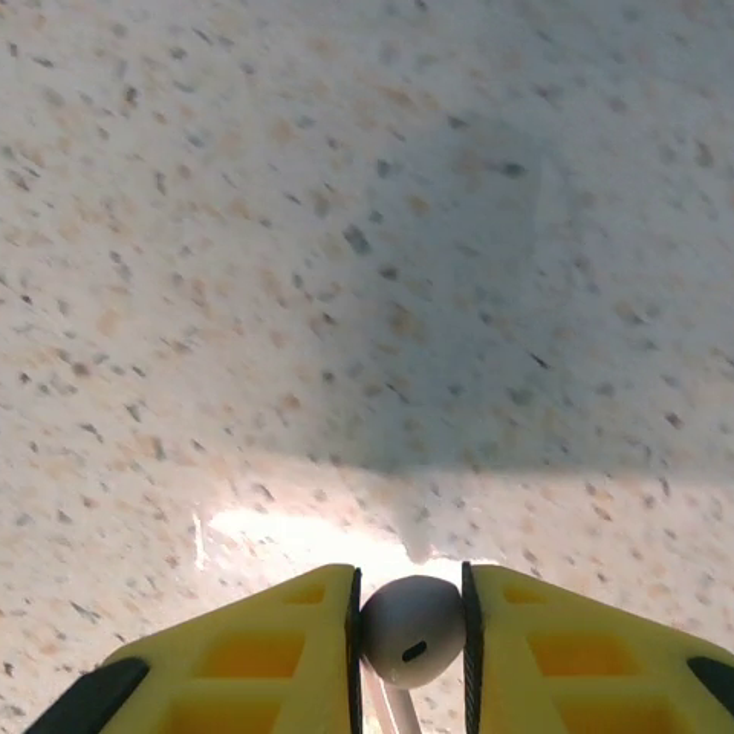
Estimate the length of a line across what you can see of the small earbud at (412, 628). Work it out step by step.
Real size ≈ 1.6 cm
Edge pixels: (412, 577), (412, 687)
Size in the image = 687 - 577 = 110 px
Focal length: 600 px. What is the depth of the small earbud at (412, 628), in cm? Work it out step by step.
Depth = focal length · real size / size in the image = 600 · 1.6 / 110 = 8.7 cm
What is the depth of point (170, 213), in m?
0.10
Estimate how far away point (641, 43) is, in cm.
9.2
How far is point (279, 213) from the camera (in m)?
0.10
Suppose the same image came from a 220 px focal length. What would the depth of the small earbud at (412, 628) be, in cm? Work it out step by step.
Depth = focal length · real size / size in the image = 220 · 1.6 / 110 = 3.2 cm
